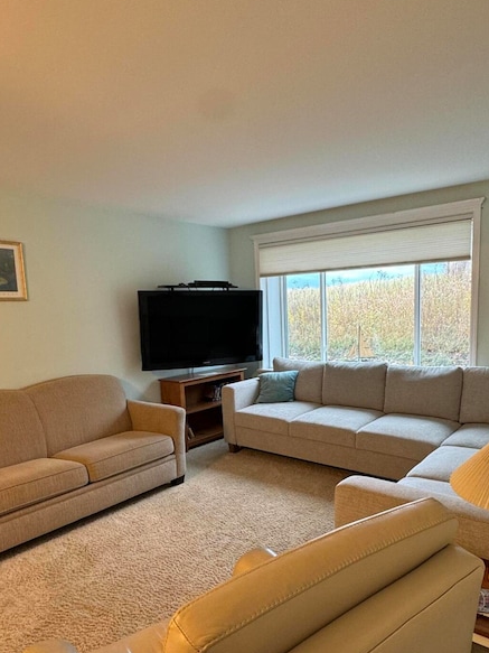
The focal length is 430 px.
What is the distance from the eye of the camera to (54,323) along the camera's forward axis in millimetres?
3771

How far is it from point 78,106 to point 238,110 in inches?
29.6

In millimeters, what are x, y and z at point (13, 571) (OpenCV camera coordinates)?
(-1300, 1401, 2403)

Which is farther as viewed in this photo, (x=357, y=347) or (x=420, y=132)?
(x=357, y=347)

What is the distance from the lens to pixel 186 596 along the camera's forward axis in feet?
6.71

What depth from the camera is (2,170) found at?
313cm

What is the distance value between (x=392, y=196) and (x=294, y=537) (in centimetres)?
308

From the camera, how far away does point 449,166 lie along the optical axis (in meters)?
3.12

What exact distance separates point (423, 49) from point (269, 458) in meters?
3.27

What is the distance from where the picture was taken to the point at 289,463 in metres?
3.84

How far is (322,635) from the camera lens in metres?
0.61

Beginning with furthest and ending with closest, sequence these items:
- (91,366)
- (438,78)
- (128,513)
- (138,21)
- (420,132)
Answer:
(91,366) > (128,513) > (420,132) > (438,78) > (138,21)

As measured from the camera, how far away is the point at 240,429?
13.4ft

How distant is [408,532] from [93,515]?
282 cm

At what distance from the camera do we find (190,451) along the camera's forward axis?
434 centimetres

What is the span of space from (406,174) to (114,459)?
3017 mm

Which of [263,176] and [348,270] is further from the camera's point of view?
[348,270]

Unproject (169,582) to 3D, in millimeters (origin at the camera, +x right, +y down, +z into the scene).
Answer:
(-395, 1369, 2179)

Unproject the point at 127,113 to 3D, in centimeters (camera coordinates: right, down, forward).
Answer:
(-56, -102, 227)

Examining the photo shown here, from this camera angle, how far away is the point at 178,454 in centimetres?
349

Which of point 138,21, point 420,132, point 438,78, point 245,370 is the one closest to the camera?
point 138,21

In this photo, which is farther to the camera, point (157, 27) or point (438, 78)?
point (438, 78)

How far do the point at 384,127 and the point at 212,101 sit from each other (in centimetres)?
95
